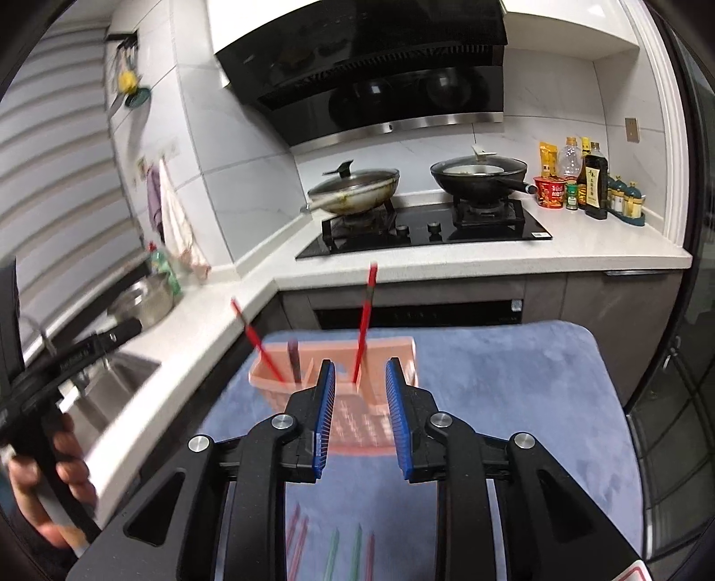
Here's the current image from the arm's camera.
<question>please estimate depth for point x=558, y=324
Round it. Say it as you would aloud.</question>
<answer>Forty-two centimetres.</answer>
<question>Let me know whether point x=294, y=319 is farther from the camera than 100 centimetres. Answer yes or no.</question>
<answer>No.</answer>
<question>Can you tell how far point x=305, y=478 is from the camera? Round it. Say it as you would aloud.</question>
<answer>Six centimetres.</answer>
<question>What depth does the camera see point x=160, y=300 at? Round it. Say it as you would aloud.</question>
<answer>Sixty-eight centimetres.</answer>
